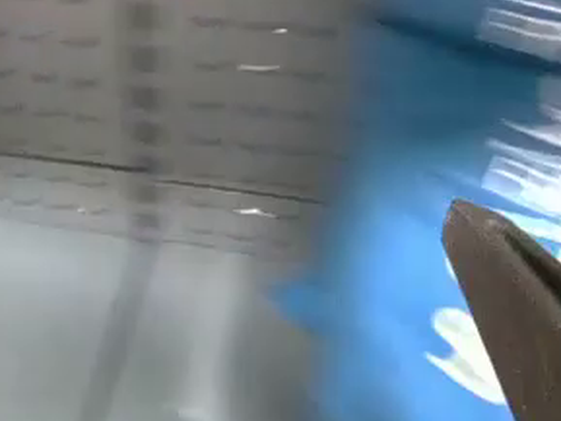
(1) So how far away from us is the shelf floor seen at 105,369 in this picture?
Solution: 35.0 cm.
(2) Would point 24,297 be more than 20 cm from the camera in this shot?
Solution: Yep.
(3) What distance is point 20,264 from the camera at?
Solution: 39.3 cm.
